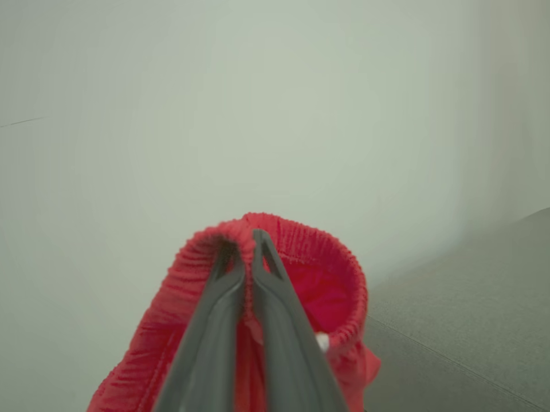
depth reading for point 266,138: 777 millimetres
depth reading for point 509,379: 394 millimetres
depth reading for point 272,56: 763 millimetres
